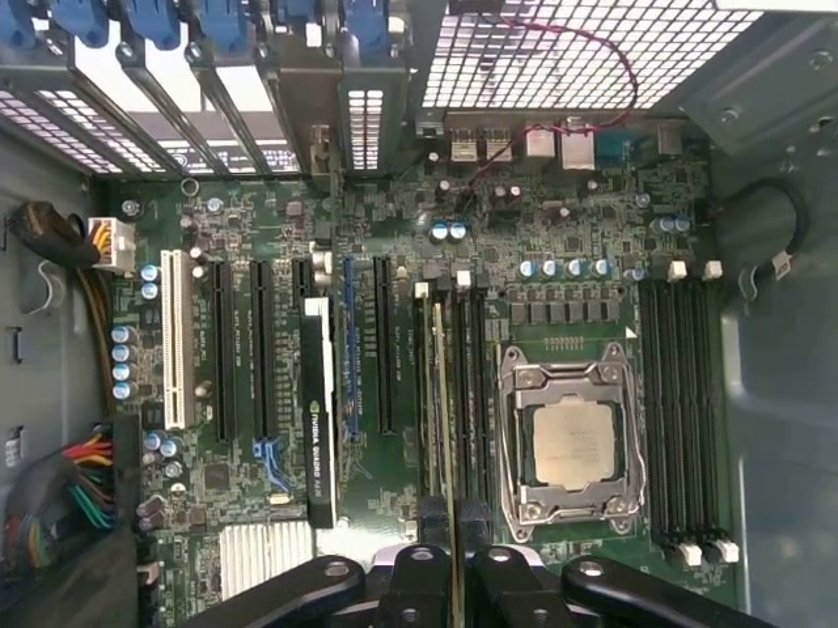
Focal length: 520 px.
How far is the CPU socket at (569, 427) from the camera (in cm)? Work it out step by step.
True size ~ 8.4 cm
Edge pixels: (565, 362), (575, 521)
Apparent size = sqrt((575 - 565)**2 + (521 - 362)**2) = 159 px
Distance = focal length * true size / apparent size = 520 * 8.4 / 159 = 27.5 cm
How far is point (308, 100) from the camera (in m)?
0.18
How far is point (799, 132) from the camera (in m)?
0.21
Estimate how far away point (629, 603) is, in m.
0.10
